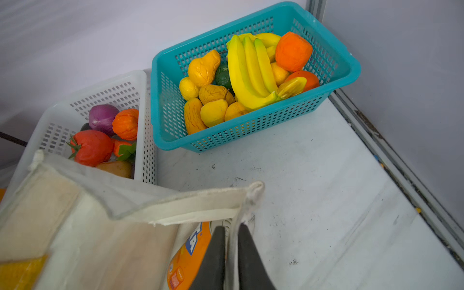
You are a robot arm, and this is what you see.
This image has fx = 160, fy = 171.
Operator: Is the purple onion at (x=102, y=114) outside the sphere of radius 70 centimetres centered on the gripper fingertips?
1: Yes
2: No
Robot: 2
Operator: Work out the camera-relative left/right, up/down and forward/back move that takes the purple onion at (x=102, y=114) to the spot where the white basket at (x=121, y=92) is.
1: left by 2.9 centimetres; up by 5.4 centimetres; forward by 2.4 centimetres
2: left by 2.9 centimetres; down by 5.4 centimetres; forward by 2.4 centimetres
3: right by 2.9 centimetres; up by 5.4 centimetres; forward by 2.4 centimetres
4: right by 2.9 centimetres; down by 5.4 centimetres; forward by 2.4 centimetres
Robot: 3
